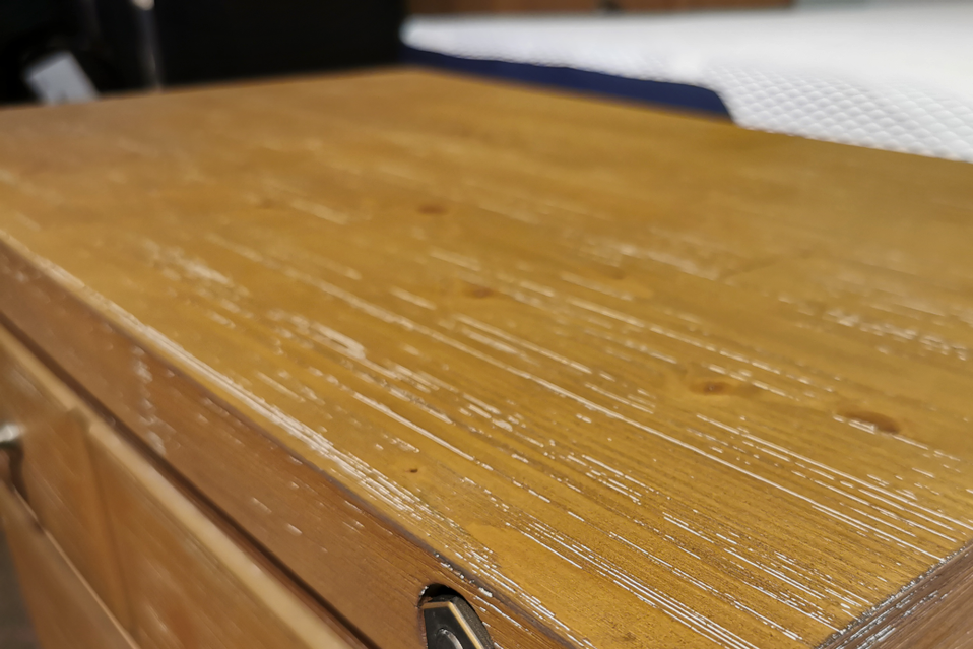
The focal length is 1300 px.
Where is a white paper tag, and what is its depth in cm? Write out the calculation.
Pixel: (59, 79)
Endpoints: (24, 71), (96, 90)
Apparent size = √((96 - 24)² + (90 - 71)²) = 74 px
Physical size ≈ 7.3 cm
Depth = focal length × physical size / apparent size = 1300 × 7.3 / 74 = 128.2 cm
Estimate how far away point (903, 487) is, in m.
0.35
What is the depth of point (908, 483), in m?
0.36
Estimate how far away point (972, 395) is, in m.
0.39
